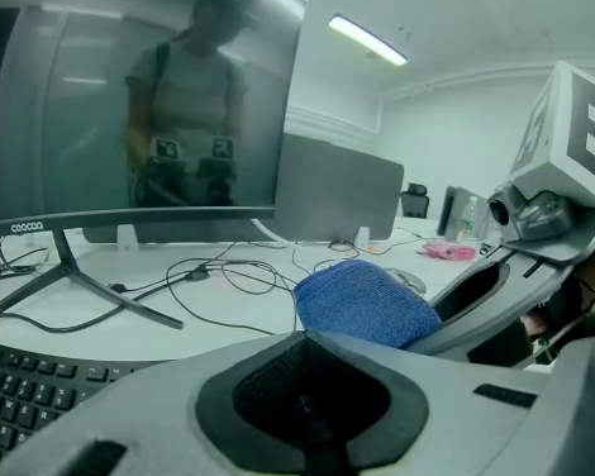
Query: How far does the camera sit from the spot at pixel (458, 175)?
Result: 225 cm
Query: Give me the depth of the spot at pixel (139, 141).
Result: 16 cm
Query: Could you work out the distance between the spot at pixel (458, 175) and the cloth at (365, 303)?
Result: 330 cm
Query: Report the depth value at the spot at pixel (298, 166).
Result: 40 cm
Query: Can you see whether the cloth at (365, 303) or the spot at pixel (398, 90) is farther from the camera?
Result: the spot at pixel (398, 90)
